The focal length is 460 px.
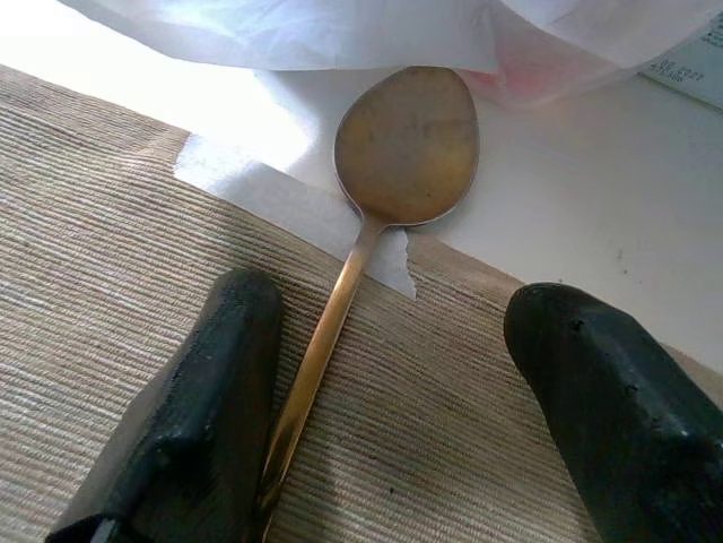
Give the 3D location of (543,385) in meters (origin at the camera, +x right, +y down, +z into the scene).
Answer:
(0.033, 0.022, 0.084)

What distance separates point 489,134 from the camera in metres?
0.134

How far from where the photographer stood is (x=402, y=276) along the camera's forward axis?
0.110 m

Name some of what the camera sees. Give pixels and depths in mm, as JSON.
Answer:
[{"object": "spoon", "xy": [377, 216], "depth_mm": 112}]

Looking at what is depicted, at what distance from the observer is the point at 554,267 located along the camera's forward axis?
0.122 meters

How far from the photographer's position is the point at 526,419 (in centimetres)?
9.8

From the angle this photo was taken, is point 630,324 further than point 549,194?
No

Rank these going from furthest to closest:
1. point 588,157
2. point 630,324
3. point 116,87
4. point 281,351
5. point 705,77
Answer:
point 705,77
point 588,157
point 116,87
point 281,351
point 630,324

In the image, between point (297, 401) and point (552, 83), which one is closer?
point (297, 401)

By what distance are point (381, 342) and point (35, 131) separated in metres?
0.092

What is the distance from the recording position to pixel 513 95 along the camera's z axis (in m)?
0.142

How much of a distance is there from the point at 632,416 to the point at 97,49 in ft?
0.488

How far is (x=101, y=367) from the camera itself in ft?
0.286

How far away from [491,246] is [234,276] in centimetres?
6.6

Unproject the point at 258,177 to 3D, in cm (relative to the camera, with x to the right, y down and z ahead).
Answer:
(-2.6, -2.2, 11.5)

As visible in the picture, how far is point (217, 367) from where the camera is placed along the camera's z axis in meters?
0.063

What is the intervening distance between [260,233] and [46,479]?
0.199 feet

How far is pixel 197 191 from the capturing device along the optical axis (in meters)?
0.110
